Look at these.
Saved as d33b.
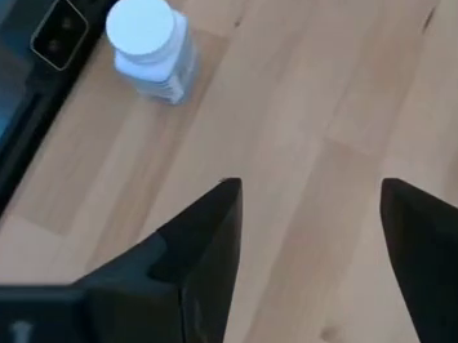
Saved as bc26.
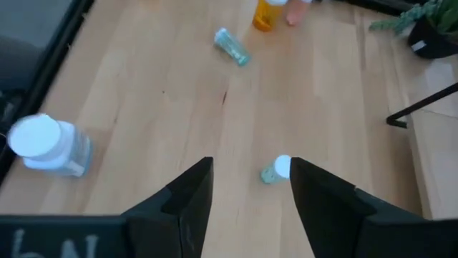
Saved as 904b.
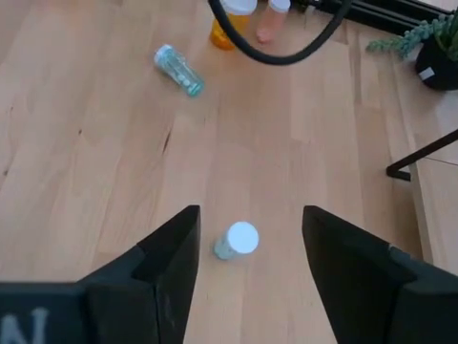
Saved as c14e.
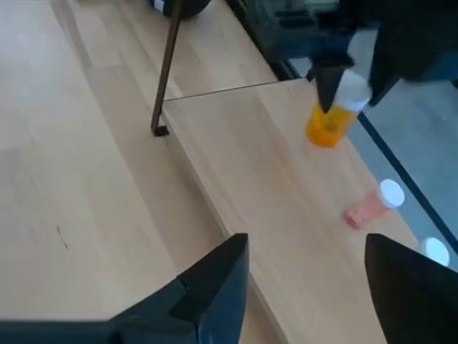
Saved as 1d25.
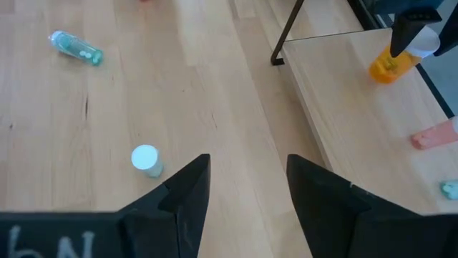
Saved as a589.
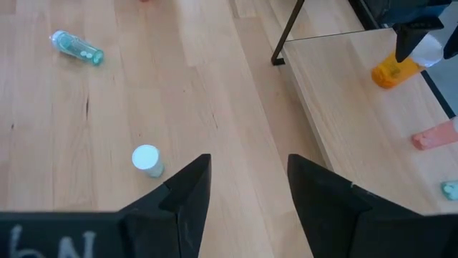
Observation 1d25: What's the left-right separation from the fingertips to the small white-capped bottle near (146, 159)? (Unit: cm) 9.6 to the left
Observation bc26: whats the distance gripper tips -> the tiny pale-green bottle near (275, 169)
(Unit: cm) 16.0
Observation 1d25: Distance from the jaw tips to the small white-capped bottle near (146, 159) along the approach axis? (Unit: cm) 11.4
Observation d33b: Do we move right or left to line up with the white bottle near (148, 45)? left
